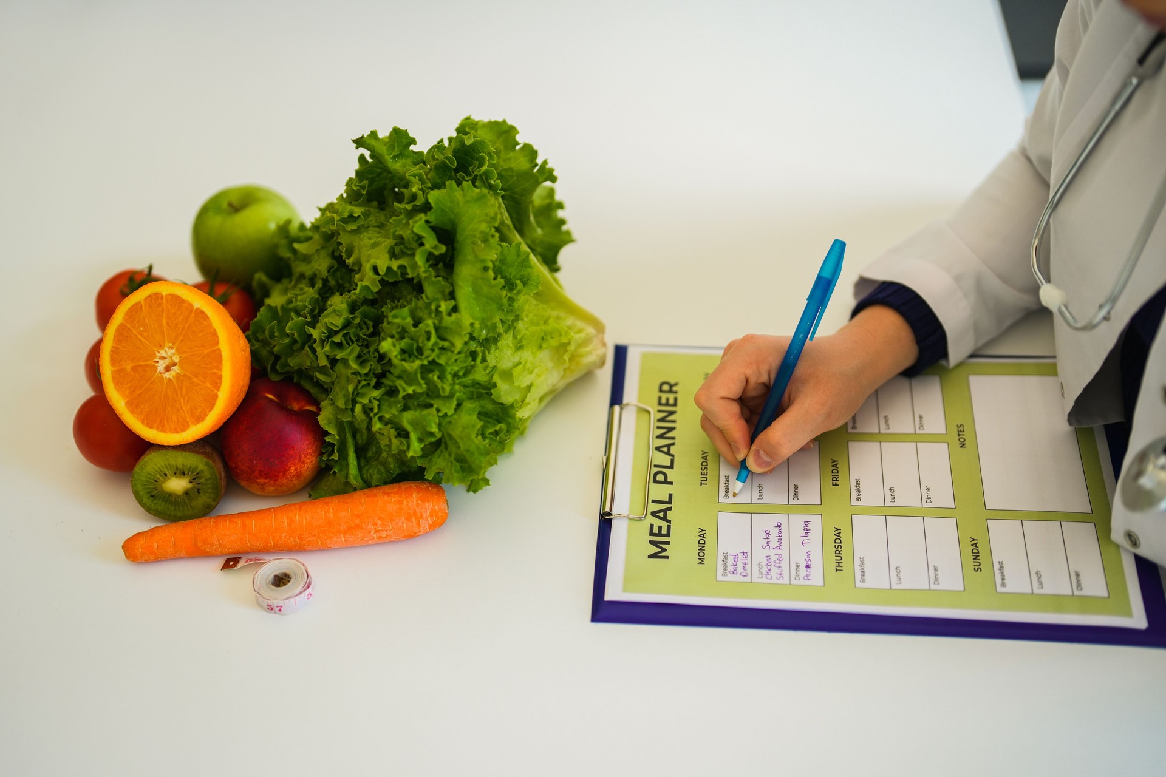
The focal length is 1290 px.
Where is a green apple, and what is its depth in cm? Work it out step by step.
Location: (240, 233)
Opposite edges: (202, 273), (277, 195)
Apparent size = sqrt((277 - 202)^2 + (273 - 195)^2) = 108 px
Real size ≈ 6.9 cm
Distance from the camera = focal length * real size / apparent size = 1290 * 6.9 / 108 = 82.4 cm
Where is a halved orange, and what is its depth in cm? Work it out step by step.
Location: (174, 363)
Opposite edges: (156, 281), (189, 442)
Apparent size = sqrt((189 - 156)^2 + (442 - 281)^2) = 164 px
Real size ≈ 9.1 cm
Distance from the camera = focal length * real size / apparent size = 1290 * 9.1 / 164 = 71.6 cm
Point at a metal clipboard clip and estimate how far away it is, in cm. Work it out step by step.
Location: (612, 457)
Opposite edges: (618, 518), (627, 402)
Apparent size = sqrt((627 - 618)^2 + (518 - 402)^2) = 116 px
Real size ≈ 6.7 cm
Distance from the camera = focal length * real size / apparent size = 1290 * 6.7 / 116 = 74.5 cm
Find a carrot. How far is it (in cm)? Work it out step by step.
Location: (301, 525)
Opposite edges: (121, 549), (448, 504)
Apparent size = sqrt((448 - 121)^2 + (549 - 504)^2) = 330 px
Real size ≈ 18.3 cm
Distance from the camera = focal length * real size / apparent size = 1290 * 18.3 / 330 = 71.5 cm
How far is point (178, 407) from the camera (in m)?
0.713
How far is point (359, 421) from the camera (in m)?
0.710
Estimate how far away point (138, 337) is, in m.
0.720
